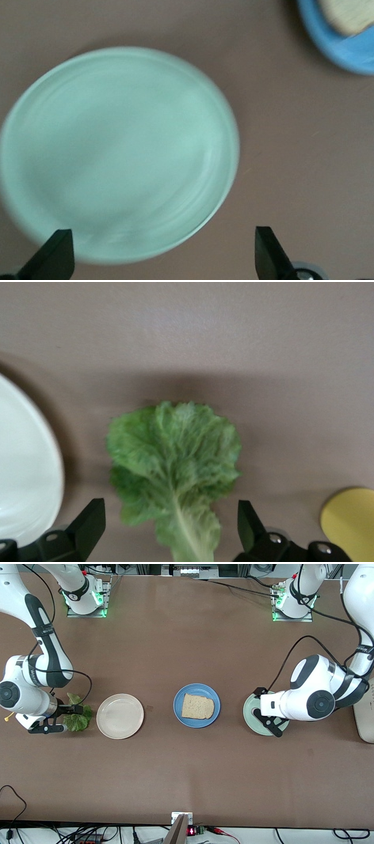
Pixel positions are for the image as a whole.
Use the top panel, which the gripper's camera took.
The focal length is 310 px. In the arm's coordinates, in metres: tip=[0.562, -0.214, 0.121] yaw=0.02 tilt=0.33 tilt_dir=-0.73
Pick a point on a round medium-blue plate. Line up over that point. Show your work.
Round medium-blue plate: at (373, 55)
Going straight down, the gripper lands at: (139, 144)
Error right in the picture ≈ 0.233 m
Error up in the picture ≈ 0.073 m
Picture right, in the arm's axes = (cos(yaw), sin(yaw)) = (cos(0.02), sin(0.02)) = (1.000, 0.020)
Picture up, in the arm's axes = (-sin(yaw), cos(yaw)) = (-0.020, 1.000)
Move = error right × picture right + error up × picture up = 0.233 × (1.000, 0.020) + 0.073 × (-0.020, 1.000) = (0.232, 0.078) m
New position = tip + move = (0.562, -0.214) + (0.232, 0.078) = (0.794, -0.136) m
Length of the move = √(0.232² + 0.078²) = 0.245 m
Lined up before moving (within 0.02 m)? 0.245 ≥ 0.02, so no
